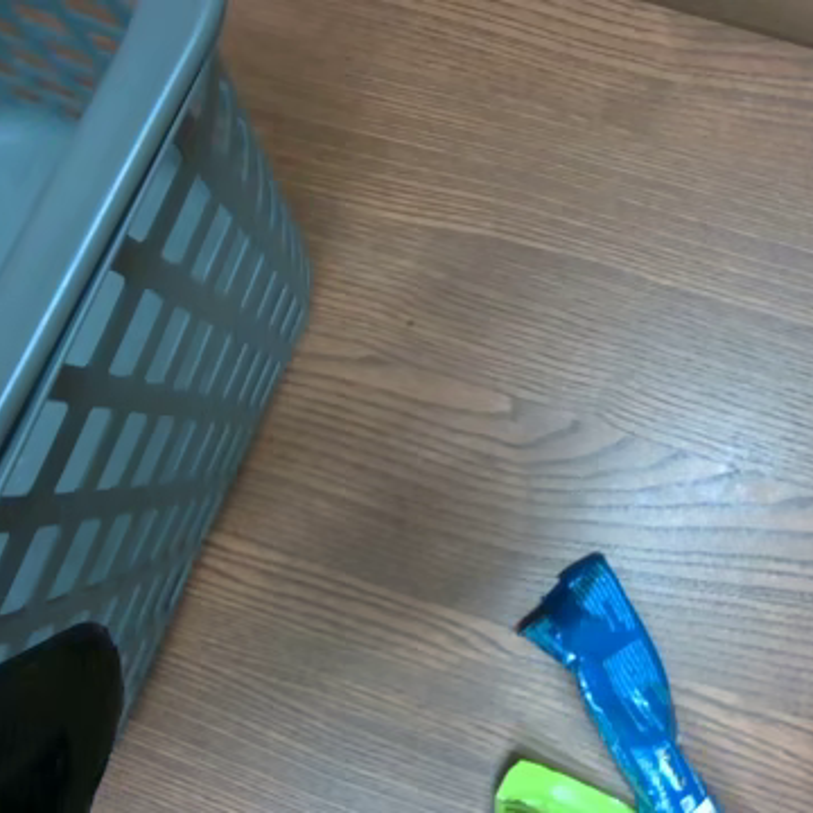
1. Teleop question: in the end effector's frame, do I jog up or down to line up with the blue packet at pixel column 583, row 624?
down
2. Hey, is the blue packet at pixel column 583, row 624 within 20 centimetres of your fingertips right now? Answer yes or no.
no
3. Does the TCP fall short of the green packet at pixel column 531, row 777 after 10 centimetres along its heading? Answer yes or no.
yes
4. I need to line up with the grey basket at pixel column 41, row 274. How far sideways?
left by 8.8 centimetres
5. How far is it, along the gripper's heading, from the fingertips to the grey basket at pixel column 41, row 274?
approx. 7.0 centimetres
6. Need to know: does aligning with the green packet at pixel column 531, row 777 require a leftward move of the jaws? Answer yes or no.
no
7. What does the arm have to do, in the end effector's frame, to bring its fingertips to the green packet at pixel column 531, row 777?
right by 2.1 centimetres; down by 27.9 centimetres; forward by 19.5 centimetres
